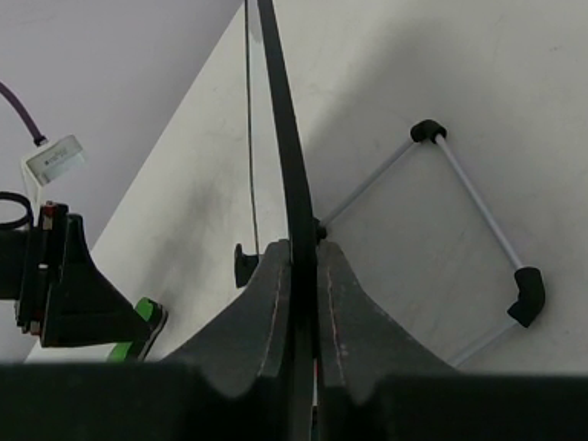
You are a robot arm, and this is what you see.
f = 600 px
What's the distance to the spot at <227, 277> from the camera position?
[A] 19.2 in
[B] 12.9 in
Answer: [A] 19.2 in
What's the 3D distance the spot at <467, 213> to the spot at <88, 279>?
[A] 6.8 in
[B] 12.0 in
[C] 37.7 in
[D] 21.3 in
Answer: [B] 12.0 in
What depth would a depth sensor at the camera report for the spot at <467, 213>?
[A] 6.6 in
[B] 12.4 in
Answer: [B] 12.4 in
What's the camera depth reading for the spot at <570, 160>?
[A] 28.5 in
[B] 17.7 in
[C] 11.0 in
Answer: [C] 11.0 in
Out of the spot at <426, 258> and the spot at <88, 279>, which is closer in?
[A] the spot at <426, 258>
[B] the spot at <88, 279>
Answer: [A] the spot at <426, 258>
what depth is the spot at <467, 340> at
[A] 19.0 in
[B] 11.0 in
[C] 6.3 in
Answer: [B] 11.0 in
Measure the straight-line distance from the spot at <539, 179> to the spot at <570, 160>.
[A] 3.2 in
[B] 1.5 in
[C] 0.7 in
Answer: [C] 0.7 in
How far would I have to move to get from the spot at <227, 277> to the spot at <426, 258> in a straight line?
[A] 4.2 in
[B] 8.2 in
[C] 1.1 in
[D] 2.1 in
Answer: [B] 8.2 in
